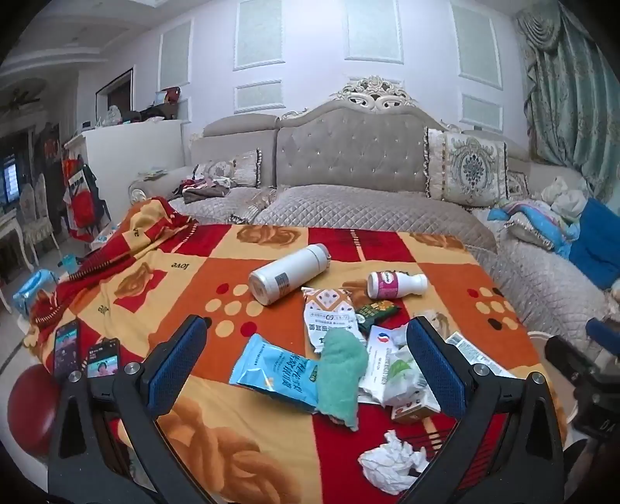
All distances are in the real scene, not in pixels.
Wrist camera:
The spot at pixel 432,158 and the spot at pixel 169,347 sit about 5.6 ft from each other.
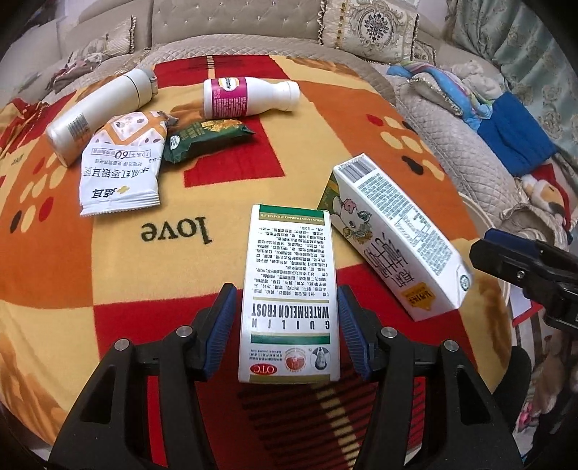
The spot at pixel 436,292 and the spot at pixel 441,82 sit about 3.8 ft from each other.
